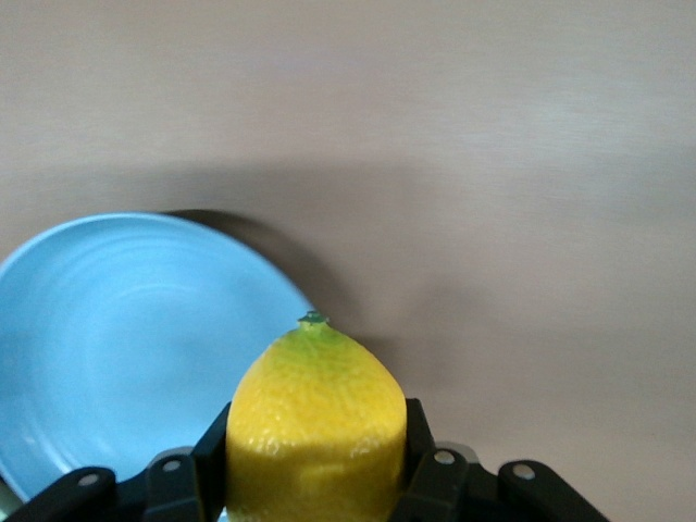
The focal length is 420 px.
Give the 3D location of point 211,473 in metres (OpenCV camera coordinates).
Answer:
(-0.040, 0.060, 0.120)

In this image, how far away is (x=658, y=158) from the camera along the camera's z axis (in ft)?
0.609

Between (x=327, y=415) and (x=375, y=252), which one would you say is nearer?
(x=327, y=415)

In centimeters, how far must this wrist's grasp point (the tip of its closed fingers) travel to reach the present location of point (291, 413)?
5.4

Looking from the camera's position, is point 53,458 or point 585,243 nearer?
point 585,243

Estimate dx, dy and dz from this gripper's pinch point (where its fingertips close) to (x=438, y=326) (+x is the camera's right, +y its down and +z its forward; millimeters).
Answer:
(55, -27, 49)

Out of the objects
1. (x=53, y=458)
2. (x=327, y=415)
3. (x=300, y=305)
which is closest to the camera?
(x=327, y=415)

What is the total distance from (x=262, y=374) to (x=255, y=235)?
100 mm

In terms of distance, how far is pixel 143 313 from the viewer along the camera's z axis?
220mm

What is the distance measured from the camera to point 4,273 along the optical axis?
0.200 metres

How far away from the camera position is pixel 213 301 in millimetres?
212

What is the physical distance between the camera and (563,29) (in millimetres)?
178

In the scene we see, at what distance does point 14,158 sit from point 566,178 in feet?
0.897

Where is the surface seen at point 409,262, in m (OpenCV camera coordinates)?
(0.029, 0.000, 0.207)

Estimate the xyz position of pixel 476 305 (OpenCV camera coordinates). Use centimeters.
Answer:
(6.3, 2.1, 20.8)

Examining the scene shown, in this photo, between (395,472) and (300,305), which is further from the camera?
(300,305)

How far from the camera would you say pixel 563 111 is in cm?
18.5

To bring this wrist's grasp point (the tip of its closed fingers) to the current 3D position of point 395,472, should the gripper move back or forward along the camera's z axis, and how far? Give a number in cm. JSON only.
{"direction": "back", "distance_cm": 4.8}

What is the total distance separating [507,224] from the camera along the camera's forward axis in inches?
7.81

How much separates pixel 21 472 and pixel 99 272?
4.77 inches

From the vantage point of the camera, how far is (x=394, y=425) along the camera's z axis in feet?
0.392

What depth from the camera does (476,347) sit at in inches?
8.39

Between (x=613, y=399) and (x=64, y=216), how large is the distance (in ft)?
0.983

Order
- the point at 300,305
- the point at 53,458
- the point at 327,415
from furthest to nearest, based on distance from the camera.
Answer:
1. the point at 53,458
2. the point at 300,305
3. the point at 327,415

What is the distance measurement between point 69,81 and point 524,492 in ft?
0.826

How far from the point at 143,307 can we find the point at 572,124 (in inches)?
8.92

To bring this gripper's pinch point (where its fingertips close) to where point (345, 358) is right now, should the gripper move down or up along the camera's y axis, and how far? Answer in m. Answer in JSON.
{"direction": "up", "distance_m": 0.031}
